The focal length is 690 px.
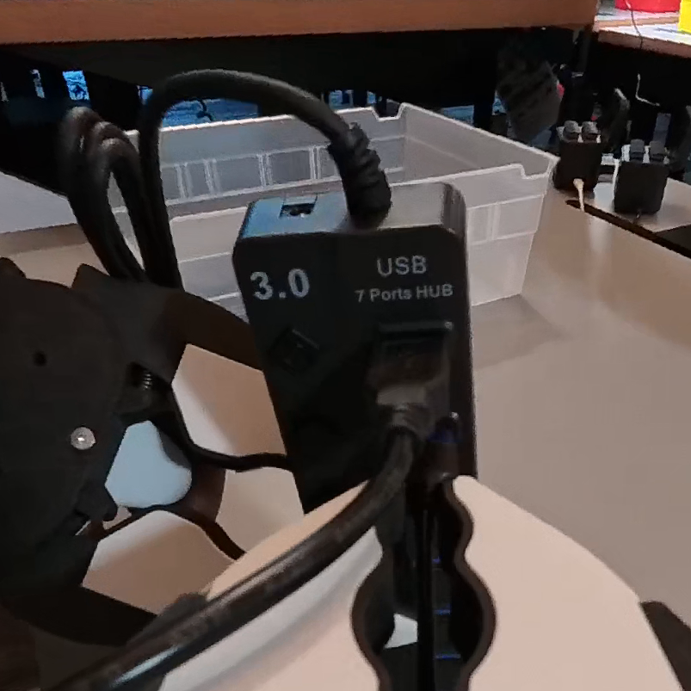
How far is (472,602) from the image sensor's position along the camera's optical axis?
91 mm

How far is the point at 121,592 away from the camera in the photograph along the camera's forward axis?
17.8 centimetres

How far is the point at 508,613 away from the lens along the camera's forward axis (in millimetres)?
86

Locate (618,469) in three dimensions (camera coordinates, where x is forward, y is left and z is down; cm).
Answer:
(36.7, -15.2, 7.0)

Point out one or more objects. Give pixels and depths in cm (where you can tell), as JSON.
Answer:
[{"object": "hub", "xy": [350, 323], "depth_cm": 14.9}, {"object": "clear plastic bin", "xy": [500, 236]}]

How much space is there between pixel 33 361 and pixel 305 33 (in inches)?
26.55

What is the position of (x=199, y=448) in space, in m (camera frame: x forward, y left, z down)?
(0.192, 0.039, 0.030)

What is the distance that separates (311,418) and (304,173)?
1.749 feet

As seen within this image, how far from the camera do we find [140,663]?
0.257ft

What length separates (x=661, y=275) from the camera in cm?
61.1

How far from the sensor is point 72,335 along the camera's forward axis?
19.5 centimetres

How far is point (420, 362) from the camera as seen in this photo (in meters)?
0.139

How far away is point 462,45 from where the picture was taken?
918mm
